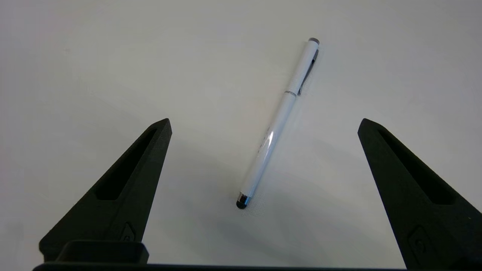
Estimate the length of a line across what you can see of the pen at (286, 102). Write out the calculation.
True size ≈ 15.4 cm
Edges: (239, 208), (316, 39)
Apparent size = √((316 − 239)² + (208 − 39)²) = 186 px
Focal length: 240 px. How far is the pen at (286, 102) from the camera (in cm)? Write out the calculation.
Distance = focal length × true size / apparent size = 240 × 15.4 / 186 = 19.9 cm
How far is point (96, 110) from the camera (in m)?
0.218
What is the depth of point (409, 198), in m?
0.085
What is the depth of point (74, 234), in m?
0.066
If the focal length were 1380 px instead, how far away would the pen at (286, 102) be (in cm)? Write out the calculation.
Distance = focal length × true size / apparent size = 1380 × 15.4 / 186 = 114.3 cm
